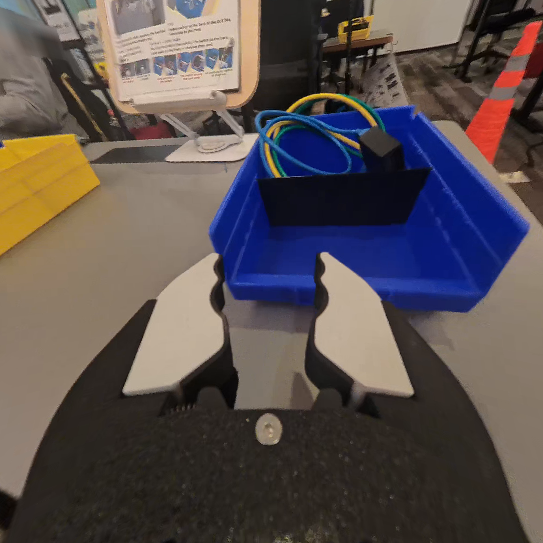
The distance from the camera to the orange cone at [505, 88] is 1.21 m.
The Euclidean distance from the spot at pixel [20, 339] to the orange cone at [505, 88] measures 2.08 m.
Seen from the camera, the spot at pixel [155, 261] lies at a depth of 0.33 m.
Between the black switch at [380, 148] and the blue bin at [458, 235], the distance is 0.12 m.
From the camera's viewpoint, the closer of the black switch at [380, 148] and the blue bin at [458, 235] is the blue bin.
